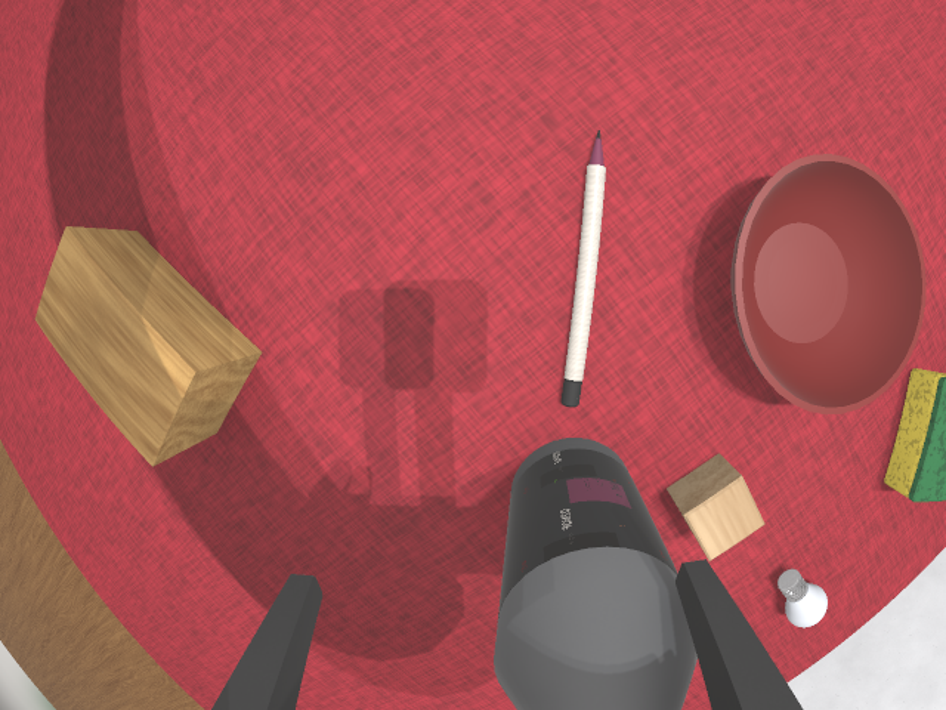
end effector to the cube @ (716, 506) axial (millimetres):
65
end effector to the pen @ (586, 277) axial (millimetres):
119
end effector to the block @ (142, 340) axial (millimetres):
83
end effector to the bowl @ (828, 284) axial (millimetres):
112
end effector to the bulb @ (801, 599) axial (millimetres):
49
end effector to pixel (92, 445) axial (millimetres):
125
